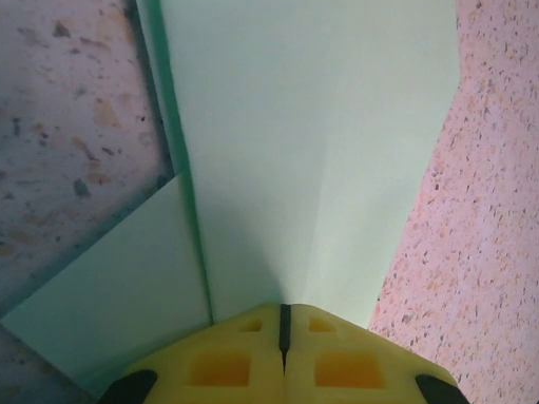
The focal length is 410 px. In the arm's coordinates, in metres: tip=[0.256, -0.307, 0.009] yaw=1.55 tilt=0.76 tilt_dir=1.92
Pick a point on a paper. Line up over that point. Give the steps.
Paper: pixel (130, 297)
Spot straight below the gripper: (277, 322)
Gap right in the image ≈ -0.032 m
Gap up in the image ≈ 0.018 m
Image right, in the arm's axes = (cos(yaw), sin(yaw)) = (cos(1.55), sin(1.55)) = (0.021, 1.000)
Image up, in the arm's axes = (-sin(yaw), cos(yaw)) = (-1.000, 0.021)
Move = gap right · image right + gap up · image up = -0.032 · (0.021, 1.000) + 0.018 · (-1.000, 0.021) = (-0.019, -0.032) m
Goal = tip + move = (0.256, -0.307) + (-0.019, -0.032) = (0.237, -0.339) m
Length of the move = √((-0.019)² + (-0.032)²) = 0.037 m
Lined up to begin with (within 0.02 m)? 0.037 ≥ 0.02, so no
